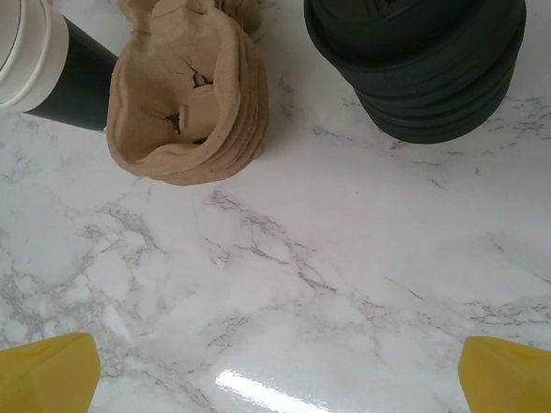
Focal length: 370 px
range to the surface at (135, 119) ... 257 millimetres
camera depth of the surface at (377, 320) ... 233 millimetres
the surface at (158, 234) vs the surface at (410, 385) farther ... The surface at (158, 234)
distance from camera to the surface at (296, 312) ... 257 millimetres
camera-nearest of the surface at (420, 46) and the surface at (361, 165) ... The surface at (420, 46)
